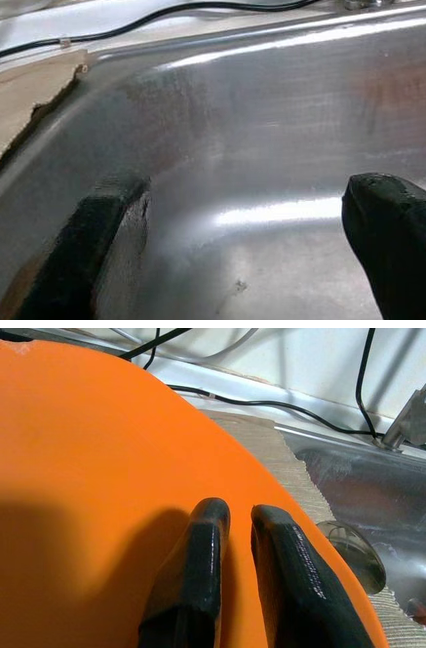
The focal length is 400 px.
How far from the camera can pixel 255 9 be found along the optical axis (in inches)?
14.98

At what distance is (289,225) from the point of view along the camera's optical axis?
35.9cm

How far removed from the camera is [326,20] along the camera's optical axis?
31.7 centimetres

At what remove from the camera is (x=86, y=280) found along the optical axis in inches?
2.43

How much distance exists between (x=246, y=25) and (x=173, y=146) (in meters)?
0.13

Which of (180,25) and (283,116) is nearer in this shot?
(283,116)

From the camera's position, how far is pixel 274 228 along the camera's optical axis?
359mm

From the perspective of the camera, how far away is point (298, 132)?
34.6cm

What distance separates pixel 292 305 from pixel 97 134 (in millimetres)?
202

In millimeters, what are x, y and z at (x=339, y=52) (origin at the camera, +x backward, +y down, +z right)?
(-312, -88, 102)

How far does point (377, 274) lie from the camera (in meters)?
0.09

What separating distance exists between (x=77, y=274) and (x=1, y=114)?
0.23 m

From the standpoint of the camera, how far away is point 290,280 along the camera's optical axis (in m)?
0.33

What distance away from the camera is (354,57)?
31.3 cm

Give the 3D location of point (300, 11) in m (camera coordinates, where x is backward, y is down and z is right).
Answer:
(-0.367, -0.142, 0.083)

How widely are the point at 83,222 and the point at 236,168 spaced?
288 mm

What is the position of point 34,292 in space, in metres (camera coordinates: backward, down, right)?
(-0.061, 0.020, -0.028)

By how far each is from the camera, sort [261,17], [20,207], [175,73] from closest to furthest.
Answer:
[20,207] → [175,73] → [261,17]

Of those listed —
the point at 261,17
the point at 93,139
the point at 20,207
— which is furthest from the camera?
the point at 261,17

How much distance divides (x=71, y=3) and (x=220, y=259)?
315 millimetres

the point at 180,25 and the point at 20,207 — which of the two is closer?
the point at 20,207

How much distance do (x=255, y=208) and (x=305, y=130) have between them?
0.09 meters

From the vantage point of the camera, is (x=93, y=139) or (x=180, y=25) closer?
(x=93, y=139)
